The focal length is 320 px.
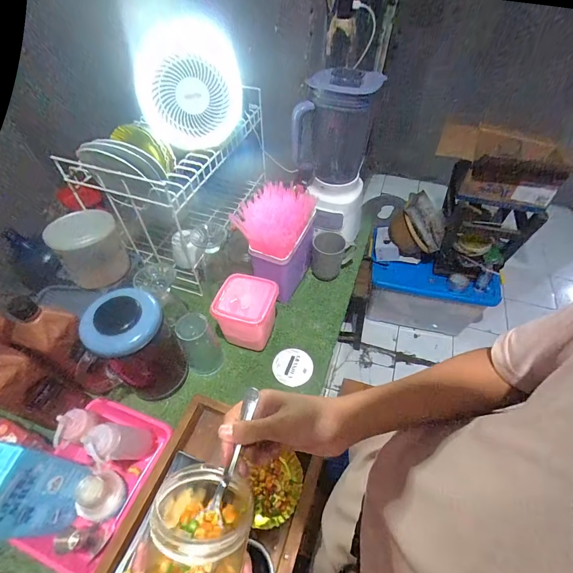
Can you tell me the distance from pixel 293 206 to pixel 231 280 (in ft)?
0.647

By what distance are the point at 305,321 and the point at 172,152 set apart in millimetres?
454

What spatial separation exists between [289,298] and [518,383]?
19.89 inches

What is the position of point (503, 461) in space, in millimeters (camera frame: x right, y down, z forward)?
(148, 120, 217)

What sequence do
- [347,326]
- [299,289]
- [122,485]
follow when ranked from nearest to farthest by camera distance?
[122,485] → [299,289] → [347,326]

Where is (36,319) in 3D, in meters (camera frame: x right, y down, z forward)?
(-0.374, 0.050, 0.476)

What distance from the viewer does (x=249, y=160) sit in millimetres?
921

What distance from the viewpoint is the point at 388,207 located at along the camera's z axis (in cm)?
248.5

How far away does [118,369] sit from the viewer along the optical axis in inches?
22.77

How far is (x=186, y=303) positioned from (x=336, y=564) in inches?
22.93

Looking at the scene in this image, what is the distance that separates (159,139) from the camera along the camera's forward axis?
2.060 ft

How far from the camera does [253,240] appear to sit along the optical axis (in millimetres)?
655

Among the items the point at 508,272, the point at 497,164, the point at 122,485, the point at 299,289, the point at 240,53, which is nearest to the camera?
the point at 122,485

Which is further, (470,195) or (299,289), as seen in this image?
(470,195)

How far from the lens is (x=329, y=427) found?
1.013 ft

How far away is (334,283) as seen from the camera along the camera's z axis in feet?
2.678

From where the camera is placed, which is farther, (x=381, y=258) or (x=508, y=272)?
(x=508, y=272)

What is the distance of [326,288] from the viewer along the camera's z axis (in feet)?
2.654

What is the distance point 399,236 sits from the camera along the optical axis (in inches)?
63.25

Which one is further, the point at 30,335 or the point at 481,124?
the point at 481,124

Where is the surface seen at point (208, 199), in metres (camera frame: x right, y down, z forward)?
(-0.225, -0.251, 0.922)

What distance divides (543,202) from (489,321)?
0.822m

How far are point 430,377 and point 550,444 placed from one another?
156 millimetres
